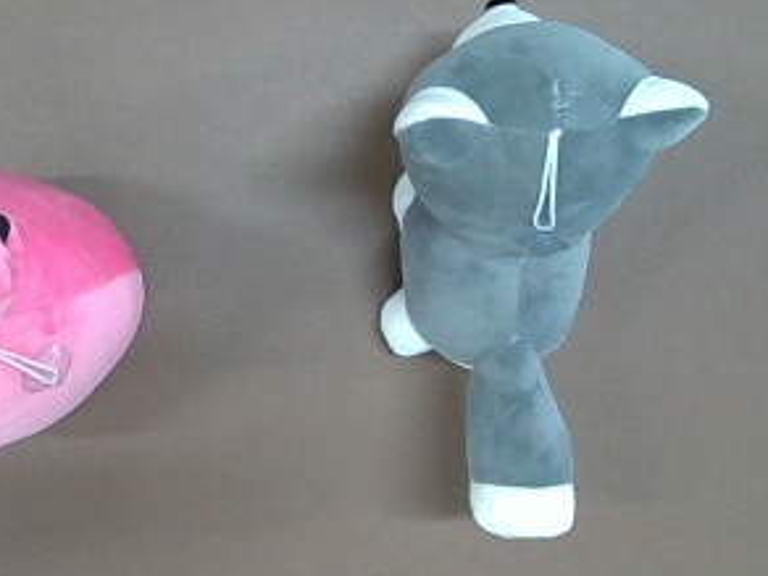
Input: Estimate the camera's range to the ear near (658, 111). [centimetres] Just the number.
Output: 44.8
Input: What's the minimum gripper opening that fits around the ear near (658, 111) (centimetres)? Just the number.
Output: 3.5
